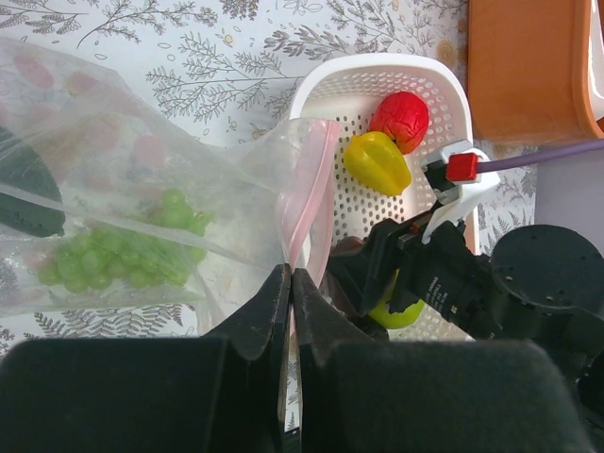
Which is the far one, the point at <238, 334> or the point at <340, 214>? point at <340, 214>
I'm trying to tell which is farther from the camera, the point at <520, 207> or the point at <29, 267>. point at <520, 207>
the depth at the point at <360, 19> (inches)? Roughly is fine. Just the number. 17
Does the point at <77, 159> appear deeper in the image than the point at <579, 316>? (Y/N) Y
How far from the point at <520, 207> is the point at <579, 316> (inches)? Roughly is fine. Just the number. 20
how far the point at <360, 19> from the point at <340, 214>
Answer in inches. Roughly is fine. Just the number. 9
